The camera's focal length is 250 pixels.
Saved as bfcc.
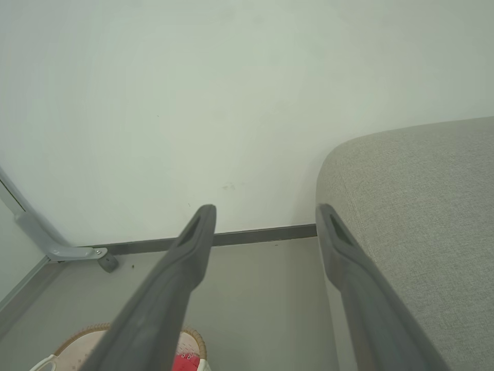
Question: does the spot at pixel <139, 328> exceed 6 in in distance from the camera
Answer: no

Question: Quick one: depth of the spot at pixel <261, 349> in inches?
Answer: 20.1 in

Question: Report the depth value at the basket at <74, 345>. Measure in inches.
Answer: 18.7 in

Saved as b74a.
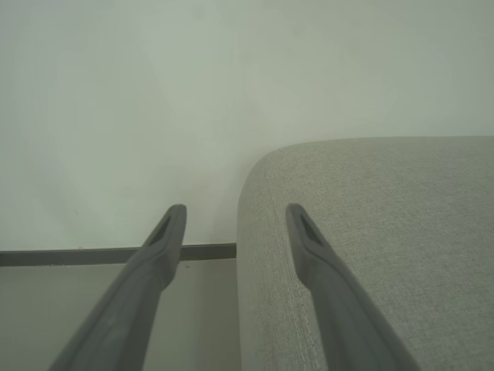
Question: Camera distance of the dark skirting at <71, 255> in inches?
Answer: 23.6 in

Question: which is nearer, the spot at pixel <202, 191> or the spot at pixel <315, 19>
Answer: the spot at pixel <315, 19>

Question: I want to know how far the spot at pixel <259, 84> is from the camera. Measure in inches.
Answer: 16.6 in

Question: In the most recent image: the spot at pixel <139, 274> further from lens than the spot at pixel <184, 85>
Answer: no

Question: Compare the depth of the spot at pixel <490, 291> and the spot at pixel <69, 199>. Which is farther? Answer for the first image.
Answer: the spot at pixel <69, 199>

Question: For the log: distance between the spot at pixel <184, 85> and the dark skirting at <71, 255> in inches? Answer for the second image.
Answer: 19.8 in

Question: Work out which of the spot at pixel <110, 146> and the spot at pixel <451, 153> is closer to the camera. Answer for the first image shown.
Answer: the spot at pixel <451, 153>

